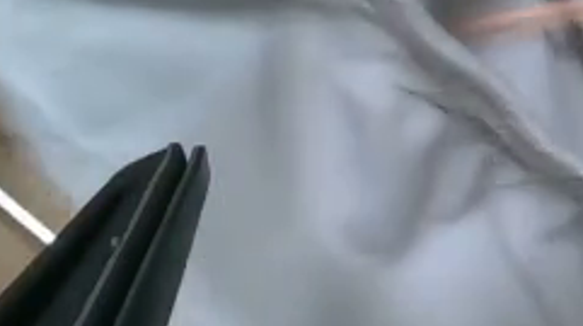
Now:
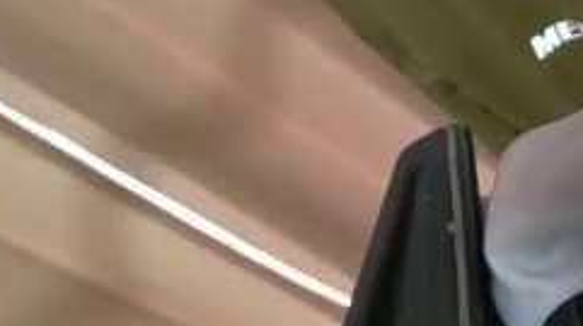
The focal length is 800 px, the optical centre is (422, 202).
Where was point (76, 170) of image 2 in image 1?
out of view
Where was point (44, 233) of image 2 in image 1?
out of view
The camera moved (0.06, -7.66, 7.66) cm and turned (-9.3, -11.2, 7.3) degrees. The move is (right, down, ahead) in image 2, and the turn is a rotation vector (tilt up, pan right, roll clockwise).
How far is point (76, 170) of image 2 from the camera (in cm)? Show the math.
In image 1: out of view, so can't triangulate
Depth by eye ≈ 65.5 cm
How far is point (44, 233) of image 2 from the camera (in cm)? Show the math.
In image 1: out of view, so can't triangulate
Depth by eye ≈ 70.7 cm
